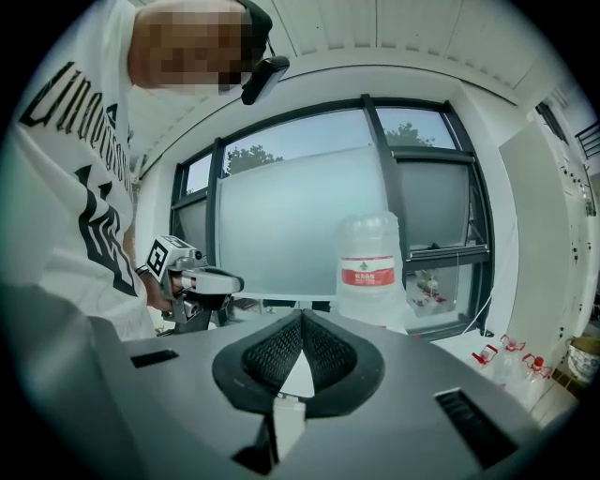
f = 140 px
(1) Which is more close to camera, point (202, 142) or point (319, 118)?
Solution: point (319, 118)
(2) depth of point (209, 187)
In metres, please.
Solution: 1.38
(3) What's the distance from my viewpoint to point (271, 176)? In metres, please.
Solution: 1.28
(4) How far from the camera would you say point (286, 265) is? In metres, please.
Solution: 1.24
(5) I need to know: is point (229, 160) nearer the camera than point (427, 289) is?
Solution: no
